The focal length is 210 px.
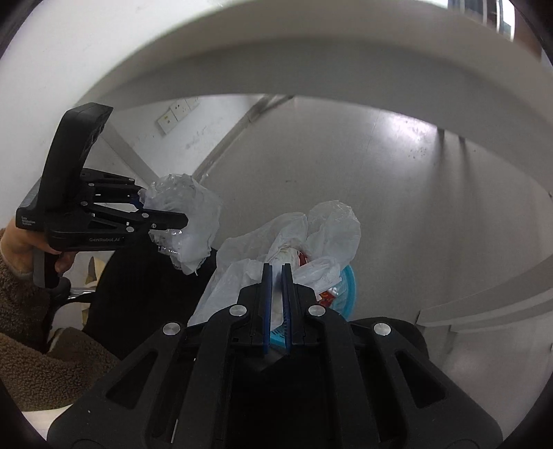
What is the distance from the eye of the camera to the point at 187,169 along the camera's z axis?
908 mm

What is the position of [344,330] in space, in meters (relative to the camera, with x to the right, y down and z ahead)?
(0.025, 0.042, 0.068)

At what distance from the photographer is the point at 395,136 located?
2.537 feet

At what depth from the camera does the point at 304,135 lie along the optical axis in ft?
2.988

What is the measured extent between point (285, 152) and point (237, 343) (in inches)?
34.95

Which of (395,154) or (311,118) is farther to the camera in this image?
(311,118)

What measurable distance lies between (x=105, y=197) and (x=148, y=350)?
19.8 centimetres

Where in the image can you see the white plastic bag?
[311,235]

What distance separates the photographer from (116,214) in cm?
15.4

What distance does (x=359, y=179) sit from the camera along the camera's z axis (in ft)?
2.351

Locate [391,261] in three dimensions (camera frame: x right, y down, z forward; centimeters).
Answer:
(34.0, 12.6, 55.3)

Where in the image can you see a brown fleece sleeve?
(31, 328)

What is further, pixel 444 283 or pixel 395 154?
pixel 395 154

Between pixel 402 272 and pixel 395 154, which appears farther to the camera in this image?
pixel 395 154

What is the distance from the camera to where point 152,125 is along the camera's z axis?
670mm

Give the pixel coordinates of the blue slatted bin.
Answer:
(346,294)

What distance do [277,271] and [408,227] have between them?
62.6 cm

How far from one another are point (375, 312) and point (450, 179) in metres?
0.592

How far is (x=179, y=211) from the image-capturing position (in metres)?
0.206

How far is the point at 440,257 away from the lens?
510mm
